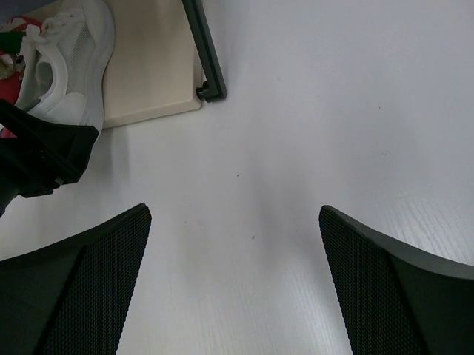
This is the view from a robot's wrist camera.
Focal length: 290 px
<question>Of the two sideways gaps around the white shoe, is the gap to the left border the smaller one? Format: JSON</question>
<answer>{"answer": "yes"}</answer>
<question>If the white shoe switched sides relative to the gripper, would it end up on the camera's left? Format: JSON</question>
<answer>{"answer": "no"}</answer>
